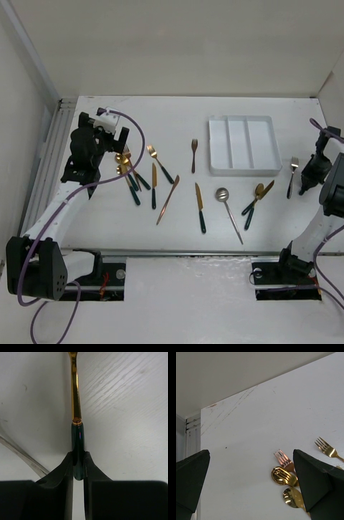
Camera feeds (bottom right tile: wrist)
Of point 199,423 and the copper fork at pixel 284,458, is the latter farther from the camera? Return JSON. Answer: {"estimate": false}
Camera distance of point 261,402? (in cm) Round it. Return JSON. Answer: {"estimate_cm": 48}
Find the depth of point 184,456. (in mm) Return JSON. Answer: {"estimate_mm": 508}
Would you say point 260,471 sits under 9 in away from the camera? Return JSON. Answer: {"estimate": false}
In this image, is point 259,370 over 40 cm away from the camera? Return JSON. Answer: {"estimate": true}
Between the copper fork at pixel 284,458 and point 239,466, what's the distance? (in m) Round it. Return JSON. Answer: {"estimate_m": 0.13}
